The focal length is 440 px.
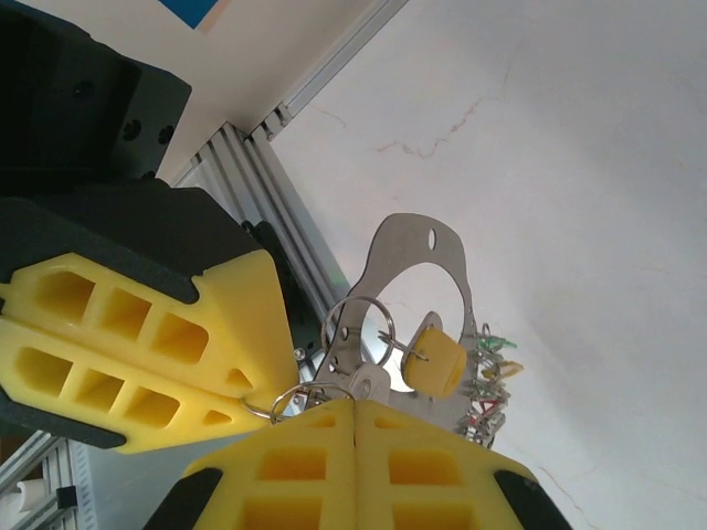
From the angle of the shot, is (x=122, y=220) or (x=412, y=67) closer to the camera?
(x=122, y=220)

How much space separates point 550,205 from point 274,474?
1.266 feet

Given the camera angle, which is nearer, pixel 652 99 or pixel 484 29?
pixel 652 99

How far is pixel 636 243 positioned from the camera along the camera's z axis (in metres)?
0.350

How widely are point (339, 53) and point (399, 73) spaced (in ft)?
0.425

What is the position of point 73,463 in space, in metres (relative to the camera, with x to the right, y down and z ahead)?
(-0.436, 0.311, 0.674)

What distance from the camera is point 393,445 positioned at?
7.1cm

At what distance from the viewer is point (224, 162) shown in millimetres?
660

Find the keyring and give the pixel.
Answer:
[398,230]

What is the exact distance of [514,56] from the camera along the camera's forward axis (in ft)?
1.478

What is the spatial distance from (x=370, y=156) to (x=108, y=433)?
458 mm

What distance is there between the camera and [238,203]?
0.620m

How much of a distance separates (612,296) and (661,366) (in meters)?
0.061

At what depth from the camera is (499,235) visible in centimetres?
41.1

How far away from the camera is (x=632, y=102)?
1.243 ft

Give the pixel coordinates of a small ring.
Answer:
[359, 299]

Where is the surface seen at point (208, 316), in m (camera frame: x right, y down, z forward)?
(-0.029, 0.011, 0.089)

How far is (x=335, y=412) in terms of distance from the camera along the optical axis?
8.3 centimetres

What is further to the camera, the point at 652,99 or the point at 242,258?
the point at 652,99
